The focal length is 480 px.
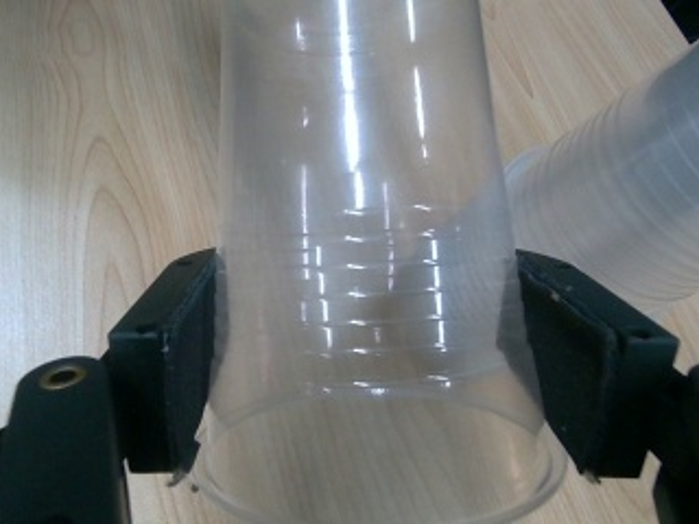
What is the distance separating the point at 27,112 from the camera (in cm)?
21.6

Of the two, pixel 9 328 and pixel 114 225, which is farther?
pixel 114 225

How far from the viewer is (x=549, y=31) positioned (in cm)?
37.2

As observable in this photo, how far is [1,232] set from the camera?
0.191 metres

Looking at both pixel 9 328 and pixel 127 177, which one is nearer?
pixel 9 328

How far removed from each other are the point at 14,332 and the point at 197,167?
10.9cm

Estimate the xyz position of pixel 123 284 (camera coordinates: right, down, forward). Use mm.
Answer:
(-98, 10, 199)

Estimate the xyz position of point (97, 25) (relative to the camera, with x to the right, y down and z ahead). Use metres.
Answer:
(-0.137, -0.129, 0.247)

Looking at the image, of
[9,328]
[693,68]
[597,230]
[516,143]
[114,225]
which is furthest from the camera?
[516,143]

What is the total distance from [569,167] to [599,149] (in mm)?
10

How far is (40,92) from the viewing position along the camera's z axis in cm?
22.2

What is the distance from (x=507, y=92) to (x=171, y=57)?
218 millimetres

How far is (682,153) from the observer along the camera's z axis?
0.369 ft

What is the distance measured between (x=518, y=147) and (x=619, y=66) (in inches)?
5.80

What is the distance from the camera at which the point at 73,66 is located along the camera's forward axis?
23.3 centimetres

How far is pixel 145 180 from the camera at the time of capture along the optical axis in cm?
22.1

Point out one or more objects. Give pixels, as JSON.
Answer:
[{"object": "single clear cup", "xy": [363, 164]}]

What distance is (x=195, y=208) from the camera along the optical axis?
224 millimetres
